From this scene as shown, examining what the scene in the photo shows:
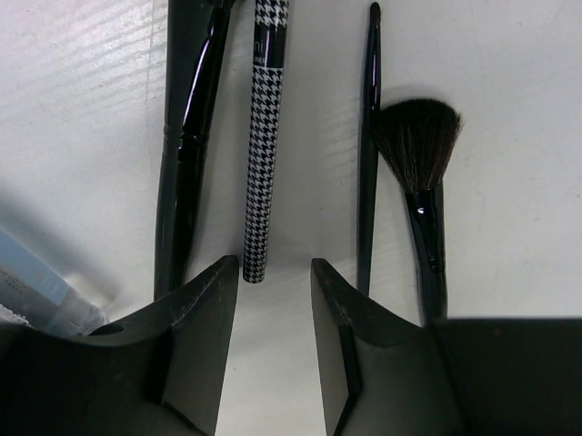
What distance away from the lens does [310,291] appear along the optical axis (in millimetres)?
159

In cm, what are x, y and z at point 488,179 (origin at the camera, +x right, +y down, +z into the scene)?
(7.8, -1.7, 13.6)

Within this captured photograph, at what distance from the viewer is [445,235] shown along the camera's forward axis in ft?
0.490

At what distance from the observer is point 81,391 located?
0.146 feet

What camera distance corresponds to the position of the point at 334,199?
0.136m

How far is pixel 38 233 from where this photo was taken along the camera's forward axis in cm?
13.3

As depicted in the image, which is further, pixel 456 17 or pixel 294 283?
pixel 294 283

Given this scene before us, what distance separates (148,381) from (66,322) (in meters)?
0.098

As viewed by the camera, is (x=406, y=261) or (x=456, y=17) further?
(x=406, y=261)

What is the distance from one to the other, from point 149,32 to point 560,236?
0.179 meters

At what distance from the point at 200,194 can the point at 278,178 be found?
2.9 cm

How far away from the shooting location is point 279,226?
0.140 m

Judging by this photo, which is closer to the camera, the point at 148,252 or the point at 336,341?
the point at 336,341

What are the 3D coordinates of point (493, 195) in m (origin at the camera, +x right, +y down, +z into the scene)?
(0.082, -0.011, 0.141)

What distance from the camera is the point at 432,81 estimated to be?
115 mm

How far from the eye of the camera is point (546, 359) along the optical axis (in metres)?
0.032

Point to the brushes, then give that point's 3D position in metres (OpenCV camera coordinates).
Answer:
[418, 182], at (0.047, -0.015, 0.128)
